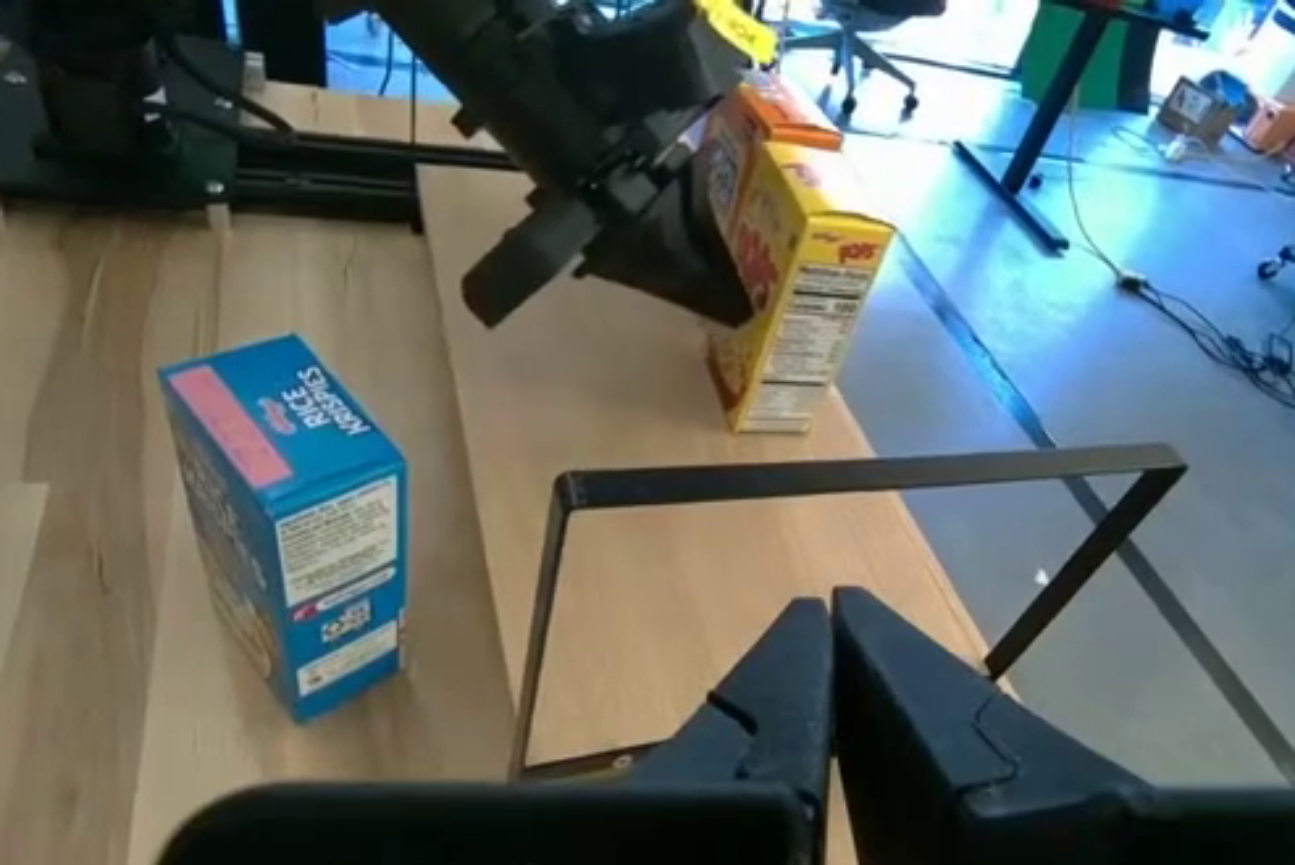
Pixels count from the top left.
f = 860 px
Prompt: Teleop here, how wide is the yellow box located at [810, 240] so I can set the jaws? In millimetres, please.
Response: Around 60 millimetres.

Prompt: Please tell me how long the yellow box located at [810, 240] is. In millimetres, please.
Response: Around 137 millimetres.

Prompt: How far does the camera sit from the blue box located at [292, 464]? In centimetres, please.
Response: Around 24.6 centimetres.

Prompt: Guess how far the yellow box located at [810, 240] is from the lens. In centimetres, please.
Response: Around 35.3 centimetres.

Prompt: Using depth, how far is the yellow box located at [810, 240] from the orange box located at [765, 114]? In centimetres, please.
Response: Around 10.2 centimetres.

